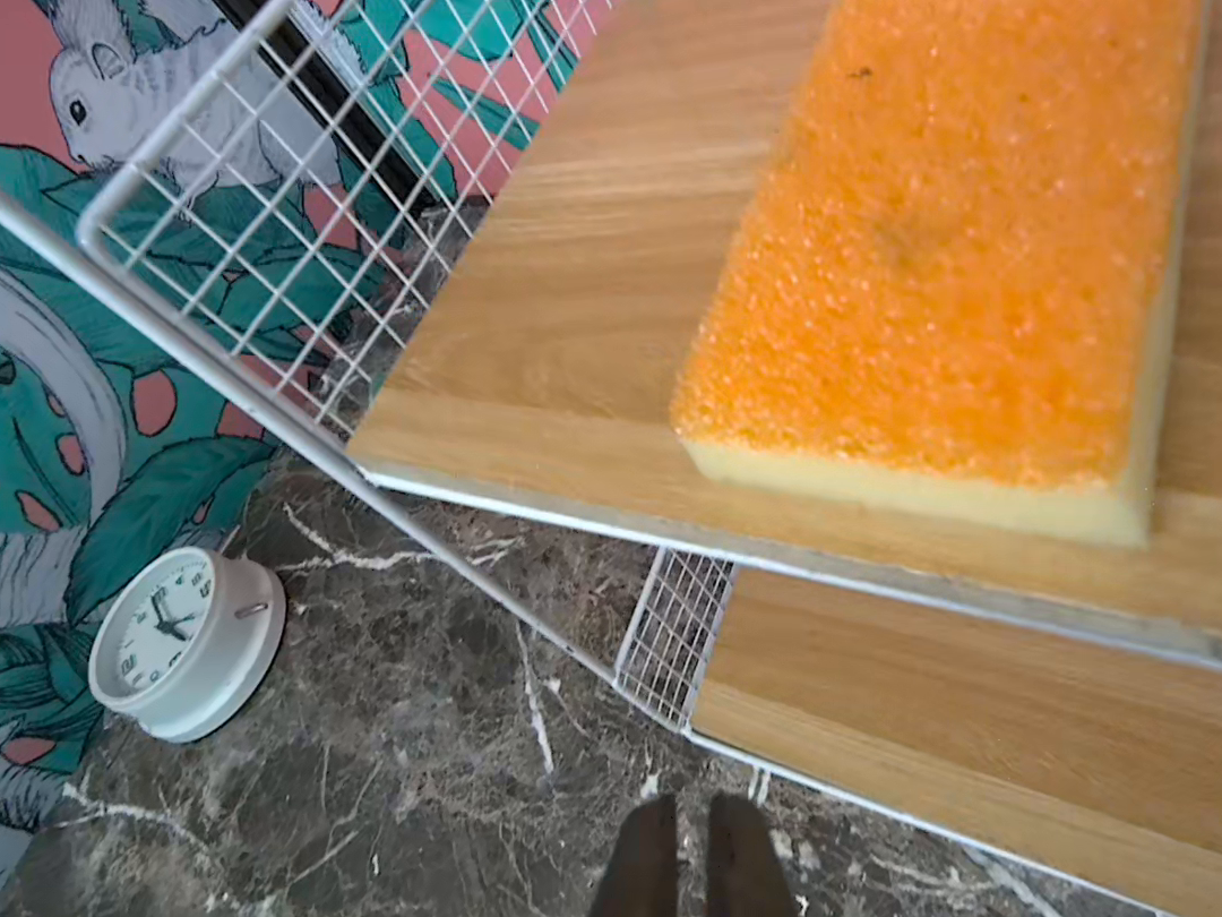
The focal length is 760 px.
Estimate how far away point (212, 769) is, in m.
0.482
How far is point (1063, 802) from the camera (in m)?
0.293
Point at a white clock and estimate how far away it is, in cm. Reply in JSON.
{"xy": [188, 644], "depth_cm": 48.7}
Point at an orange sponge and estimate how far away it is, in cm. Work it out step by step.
Pixel: (946, 208)
Opposite edges: (763, 174), (1180, 220)
Apparent span = sqrt((1180 - 763)^2 + (220 - 174)^2) = 420 px
True span: about 6.8 cm
Distance = focal length * true span / apparent span = 760 * 6.8 / 420 = 12.3 cm
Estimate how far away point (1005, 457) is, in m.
0.098
